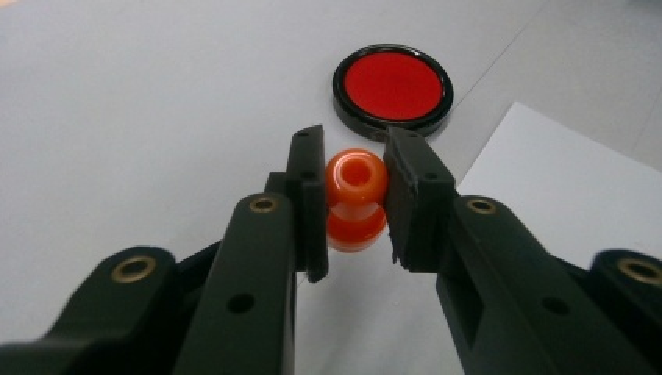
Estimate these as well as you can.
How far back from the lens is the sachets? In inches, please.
not found
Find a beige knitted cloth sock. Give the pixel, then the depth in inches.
not in view
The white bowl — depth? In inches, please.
can't see any white bowl
